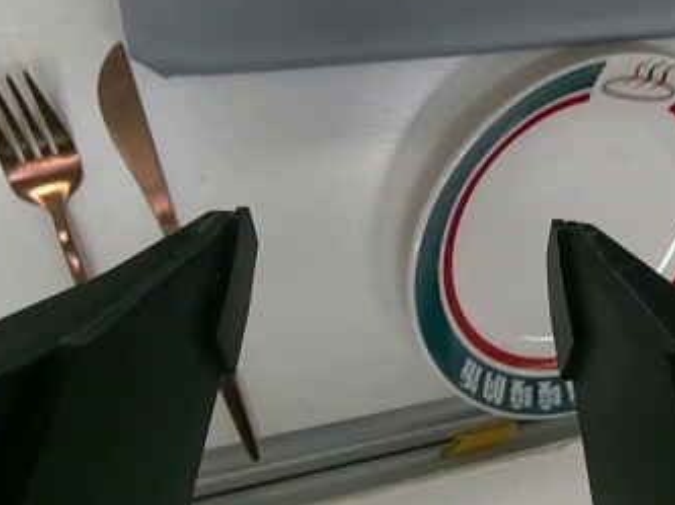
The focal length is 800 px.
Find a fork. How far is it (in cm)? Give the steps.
Pixel: (37, 157)
Opposite edges: (12, 190), (79, 156)
Apparent size = √((79 − 12)² + (190 − 156)²) = 75 px
Physical size ≈ 2.7 cm
Distance from the camera = focal length × physical size ÷ apparent size = 800 × 2.7 ÷ 75 = 28.8 cm
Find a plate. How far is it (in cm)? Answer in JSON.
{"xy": [633, 142], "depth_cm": 40.2}
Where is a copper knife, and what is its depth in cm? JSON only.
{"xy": [118, 92], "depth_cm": 30.4}
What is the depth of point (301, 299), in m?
0.367
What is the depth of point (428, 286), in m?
0.370
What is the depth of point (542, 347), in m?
0.429
